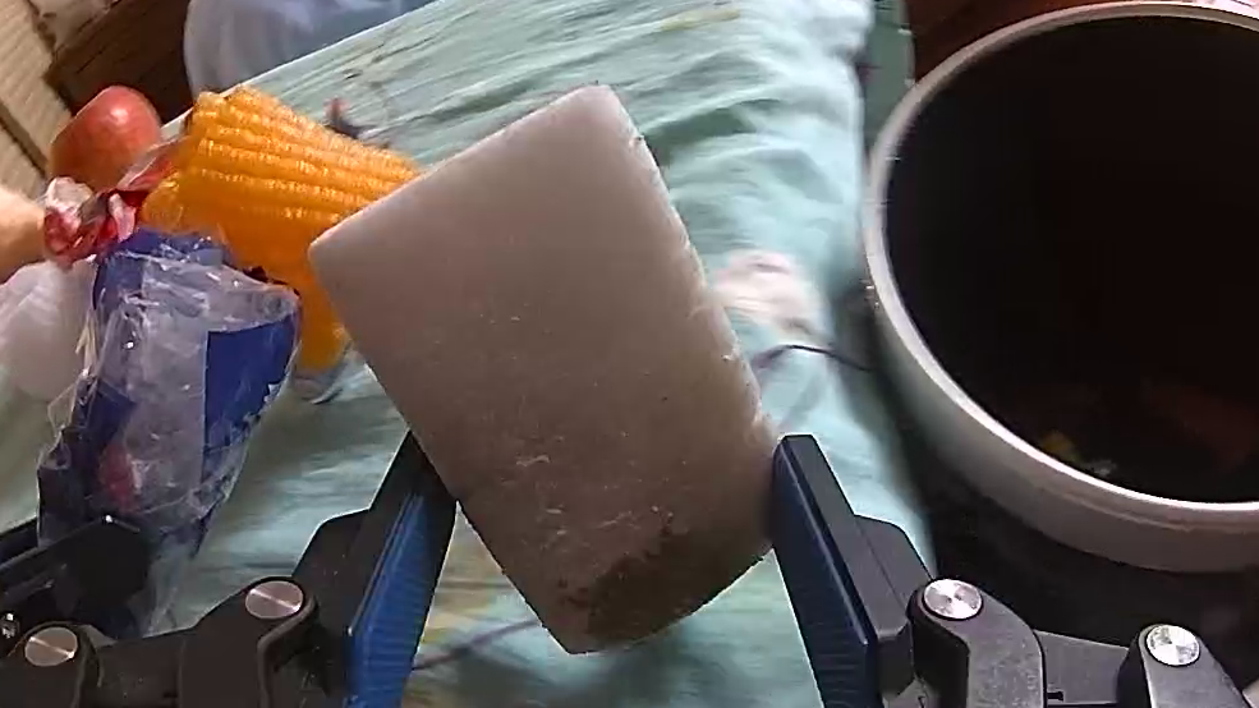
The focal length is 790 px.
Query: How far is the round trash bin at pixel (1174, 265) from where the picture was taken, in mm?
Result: around 266 millimeters
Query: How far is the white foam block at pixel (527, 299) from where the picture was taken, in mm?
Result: around 101 millimeters
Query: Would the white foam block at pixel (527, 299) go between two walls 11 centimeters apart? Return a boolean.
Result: true
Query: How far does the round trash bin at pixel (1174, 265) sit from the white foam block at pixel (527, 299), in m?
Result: around 0.297 meters
